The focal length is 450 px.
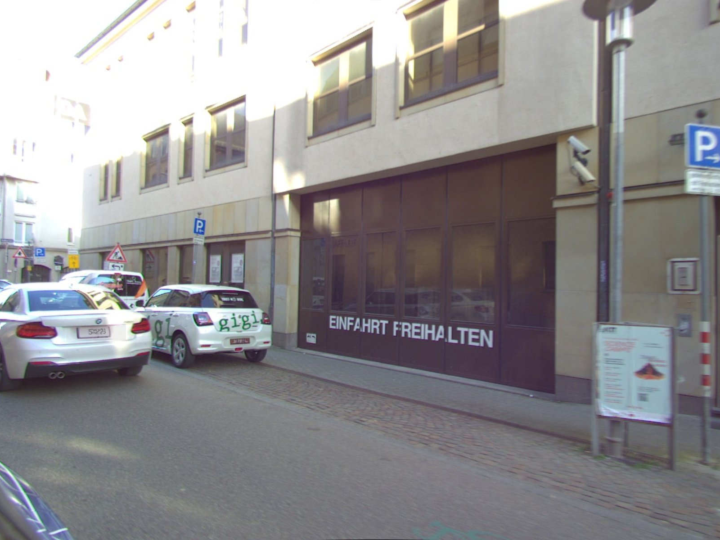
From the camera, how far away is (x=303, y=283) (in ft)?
40.0

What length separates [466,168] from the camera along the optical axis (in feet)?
28.3

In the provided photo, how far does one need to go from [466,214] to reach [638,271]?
3.22 m

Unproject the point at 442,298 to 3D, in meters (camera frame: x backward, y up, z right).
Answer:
(-9.08, -0.55, 1.69)

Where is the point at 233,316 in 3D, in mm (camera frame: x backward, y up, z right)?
(-8244, -822, -2276)

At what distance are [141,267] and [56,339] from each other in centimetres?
1376

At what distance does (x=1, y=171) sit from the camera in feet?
97.2

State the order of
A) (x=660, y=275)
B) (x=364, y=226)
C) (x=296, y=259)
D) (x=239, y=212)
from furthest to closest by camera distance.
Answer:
(x=239, y=212)
(x=296, y=259)
(x=364, y=226)
(x=660, y=275)

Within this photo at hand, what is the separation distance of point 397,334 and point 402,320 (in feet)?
1.11

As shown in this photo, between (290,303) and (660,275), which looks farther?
(290,303)

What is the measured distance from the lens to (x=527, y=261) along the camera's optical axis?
25.3 feet

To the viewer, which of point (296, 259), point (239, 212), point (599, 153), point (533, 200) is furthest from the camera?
point (239, 212)

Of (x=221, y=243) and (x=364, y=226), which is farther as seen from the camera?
(x=221, y=243)

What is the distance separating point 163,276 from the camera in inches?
672

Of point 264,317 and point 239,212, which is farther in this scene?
point 239,212

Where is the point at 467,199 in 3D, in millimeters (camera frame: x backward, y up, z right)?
(-8548, 1312, 2068)

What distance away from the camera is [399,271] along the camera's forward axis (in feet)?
32.0

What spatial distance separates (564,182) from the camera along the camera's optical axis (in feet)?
22.4

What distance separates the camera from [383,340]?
33.1 feet

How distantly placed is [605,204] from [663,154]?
3.20 ft

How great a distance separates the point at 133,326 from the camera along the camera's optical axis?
6.14m

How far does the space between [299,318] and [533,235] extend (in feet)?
22.3

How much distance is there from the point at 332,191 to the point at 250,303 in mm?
3910
